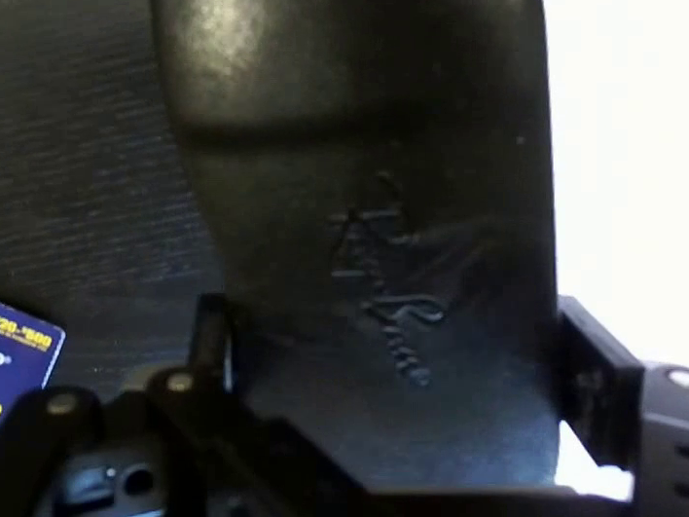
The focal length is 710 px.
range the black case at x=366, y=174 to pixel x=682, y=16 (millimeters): 168
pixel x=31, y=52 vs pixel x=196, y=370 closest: pixel x=196, y=370
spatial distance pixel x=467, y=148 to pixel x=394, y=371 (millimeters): 48
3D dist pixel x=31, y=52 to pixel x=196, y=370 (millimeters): 171
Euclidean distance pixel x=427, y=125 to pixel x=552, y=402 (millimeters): 66
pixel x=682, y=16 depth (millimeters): 250
